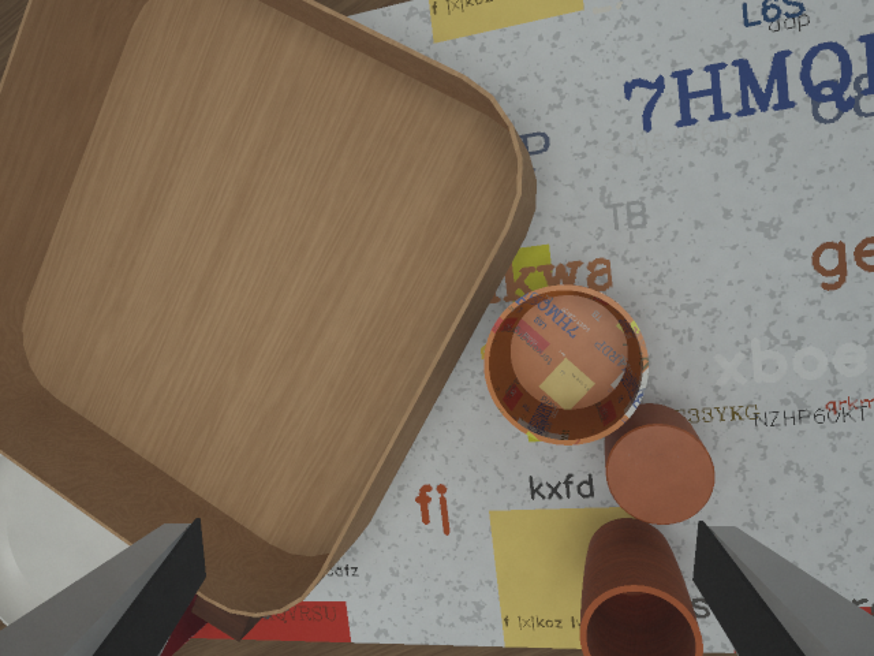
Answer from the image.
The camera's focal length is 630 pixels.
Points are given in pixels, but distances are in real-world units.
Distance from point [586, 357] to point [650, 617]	5.2 inches
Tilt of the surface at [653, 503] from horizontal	0°
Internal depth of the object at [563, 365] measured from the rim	1.8 inches
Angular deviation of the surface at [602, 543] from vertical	3°
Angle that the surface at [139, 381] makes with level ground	0°
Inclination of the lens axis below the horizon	75°
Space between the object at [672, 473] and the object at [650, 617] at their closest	0.6 inches
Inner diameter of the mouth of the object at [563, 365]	2.7 inches
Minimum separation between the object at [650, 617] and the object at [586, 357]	2.1 inches
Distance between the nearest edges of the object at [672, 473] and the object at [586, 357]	0.2 inches
